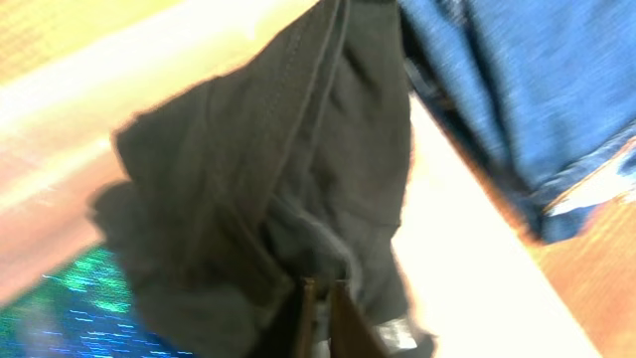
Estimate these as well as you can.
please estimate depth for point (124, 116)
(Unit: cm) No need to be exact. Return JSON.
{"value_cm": 22}

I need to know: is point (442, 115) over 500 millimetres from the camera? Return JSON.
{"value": false}

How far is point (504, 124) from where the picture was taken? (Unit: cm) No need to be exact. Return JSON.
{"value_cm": 22}

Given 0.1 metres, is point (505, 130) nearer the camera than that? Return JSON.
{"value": false}

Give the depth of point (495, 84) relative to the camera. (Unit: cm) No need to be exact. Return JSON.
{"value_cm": 21}

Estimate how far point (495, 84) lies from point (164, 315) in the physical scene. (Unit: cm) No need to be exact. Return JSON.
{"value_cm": 25}

